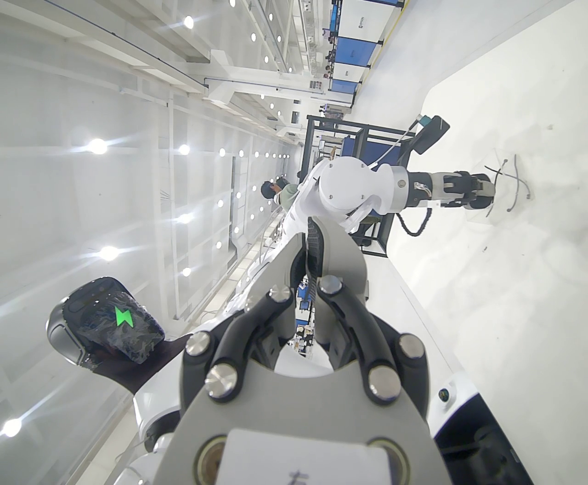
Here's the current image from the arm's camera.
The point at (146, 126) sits 3.4 metres from the camera.
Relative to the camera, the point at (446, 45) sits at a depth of 2.0 metres.
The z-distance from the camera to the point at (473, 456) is 0.6 metres.
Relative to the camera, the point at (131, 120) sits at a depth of 3.2 metres.
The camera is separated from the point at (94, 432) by 3.2 metres.
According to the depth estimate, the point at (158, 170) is 3.8 metres from the camera.
